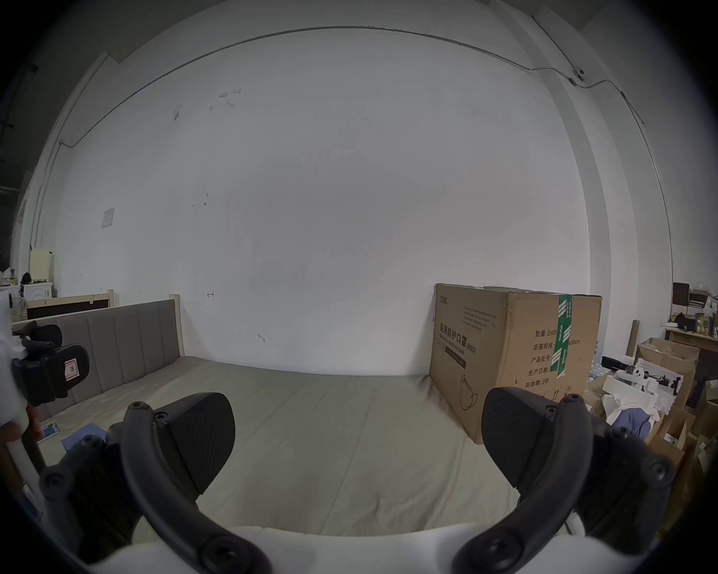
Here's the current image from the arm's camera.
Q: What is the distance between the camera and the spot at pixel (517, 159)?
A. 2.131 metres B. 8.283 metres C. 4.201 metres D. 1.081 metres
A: D. 1.081 metres
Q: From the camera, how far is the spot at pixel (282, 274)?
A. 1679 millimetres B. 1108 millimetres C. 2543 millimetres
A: B. 1108 millimetres
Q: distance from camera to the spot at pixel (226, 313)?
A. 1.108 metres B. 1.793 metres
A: A. 1.108 metres
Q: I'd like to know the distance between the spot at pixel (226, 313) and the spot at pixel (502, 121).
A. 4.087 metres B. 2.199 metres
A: B. 2.199 metres
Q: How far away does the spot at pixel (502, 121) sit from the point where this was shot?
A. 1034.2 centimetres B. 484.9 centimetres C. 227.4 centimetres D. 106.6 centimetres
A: D. 106.6 centimetres
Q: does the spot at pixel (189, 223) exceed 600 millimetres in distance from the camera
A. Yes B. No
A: A. Yes
